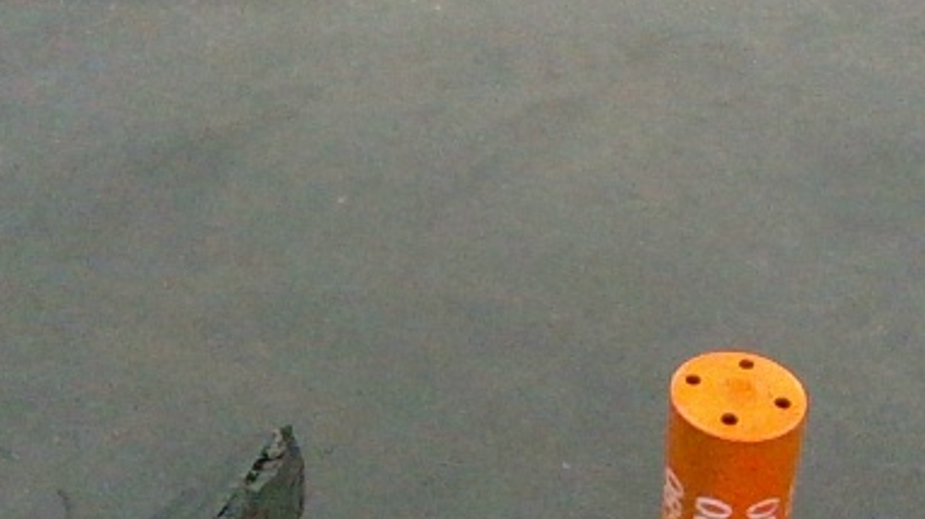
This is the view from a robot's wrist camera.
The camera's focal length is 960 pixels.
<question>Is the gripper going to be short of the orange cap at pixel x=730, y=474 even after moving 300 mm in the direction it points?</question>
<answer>No.</answer>
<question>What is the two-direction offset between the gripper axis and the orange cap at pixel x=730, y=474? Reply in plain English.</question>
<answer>Shift 37 mm to the right and 149 mm down.</answer>
